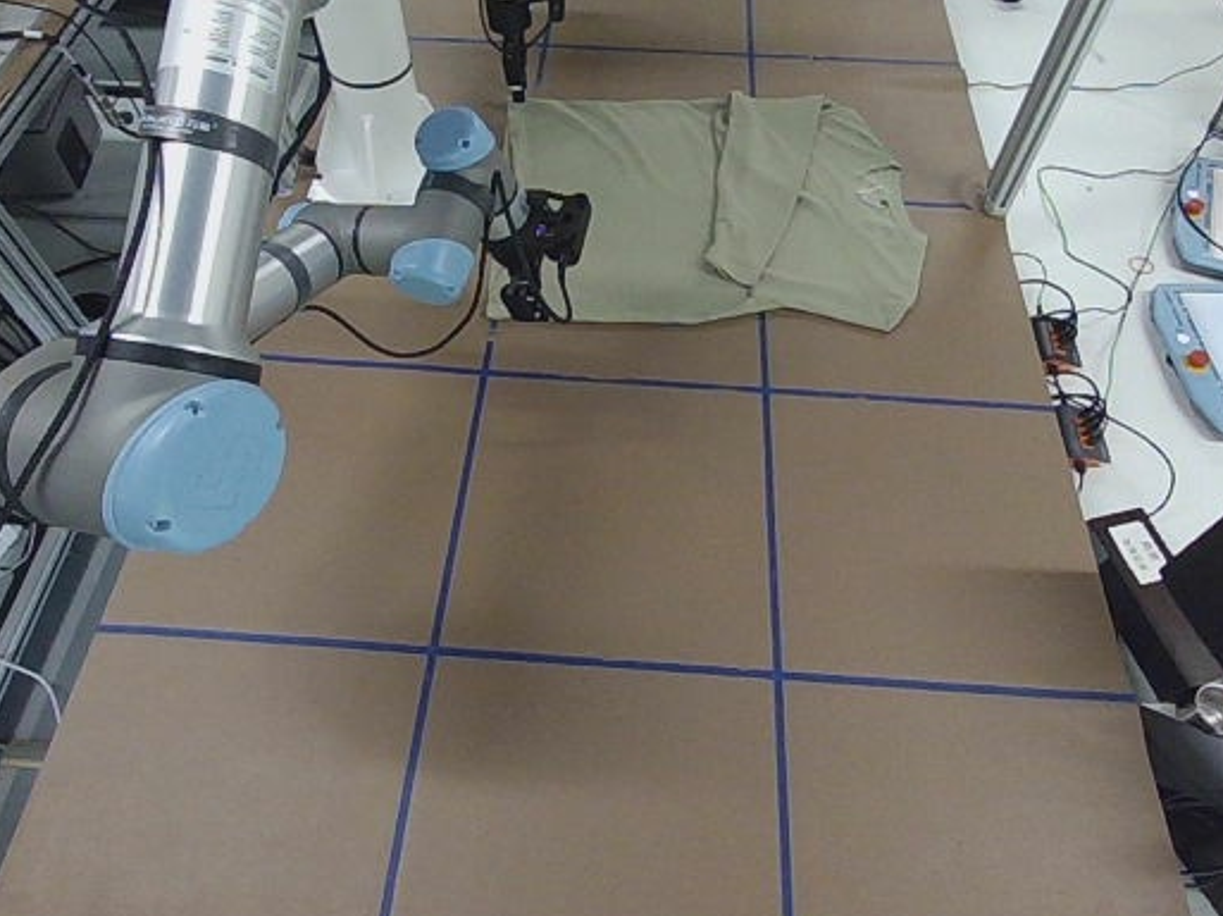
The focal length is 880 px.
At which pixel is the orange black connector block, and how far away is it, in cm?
(1054, 332), 137.7 cm
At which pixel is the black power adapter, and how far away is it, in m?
(1131, 549), 1.138 m
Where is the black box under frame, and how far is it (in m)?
(44, 163), 2.386 m
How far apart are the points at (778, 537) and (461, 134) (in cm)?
61.4
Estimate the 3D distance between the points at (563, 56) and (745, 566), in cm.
109.4
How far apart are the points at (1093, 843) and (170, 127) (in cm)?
106.3
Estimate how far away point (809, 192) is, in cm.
146.5
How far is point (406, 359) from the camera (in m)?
1.273
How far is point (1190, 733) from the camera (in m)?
1.035
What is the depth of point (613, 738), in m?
0.968
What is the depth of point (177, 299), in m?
0.570
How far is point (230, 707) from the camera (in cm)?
98.5
